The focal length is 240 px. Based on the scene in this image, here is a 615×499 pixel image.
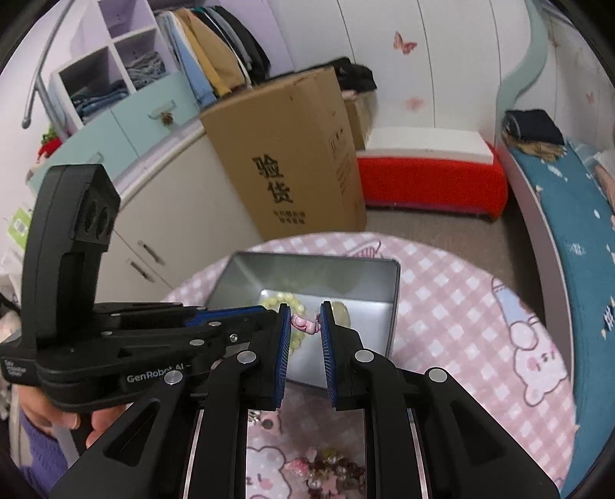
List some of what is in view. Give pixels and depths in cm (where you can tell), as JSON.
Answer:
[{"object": "red bead strand", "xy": [330, 468]}, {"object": "pink trinket", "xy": [303, 324], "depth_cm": 12.7}, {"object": "wardrobe", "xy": [115, 103]}]

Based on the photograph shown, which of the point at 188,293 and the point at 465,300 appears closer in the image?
the point at 465,300

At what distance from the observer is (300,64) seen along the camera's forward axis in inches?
40.14

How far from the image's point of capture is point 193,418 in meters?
0.062

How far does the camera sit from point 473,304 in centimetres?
17.5

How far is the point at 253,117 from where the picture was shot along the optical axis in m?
0.657

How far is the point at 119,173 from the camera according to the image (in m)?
0.604

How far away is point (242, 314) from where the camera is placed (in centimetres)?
14.6

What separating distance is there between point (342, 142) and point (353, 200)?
10.90 inches

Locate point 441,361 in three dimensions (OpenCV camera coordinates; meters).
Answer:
(0.113, 0.087, 0.156)

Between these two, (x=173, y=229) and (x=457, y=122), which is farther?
(x=457, y=122)

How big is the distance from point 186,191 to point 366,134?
2.944ft

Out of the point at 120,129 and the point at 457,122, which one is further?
the point at 457,122

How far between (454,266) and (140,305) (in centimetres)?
27.8

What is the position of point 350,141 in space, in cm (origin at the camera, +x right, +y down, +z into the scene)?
(19.7, -47.6, 89.9)

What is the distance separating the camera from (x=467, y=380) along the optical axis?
13.7 cm

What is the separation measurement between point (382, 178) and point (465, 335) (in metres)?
1.046

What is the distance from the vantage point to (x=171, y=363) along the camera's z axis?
0.251ft
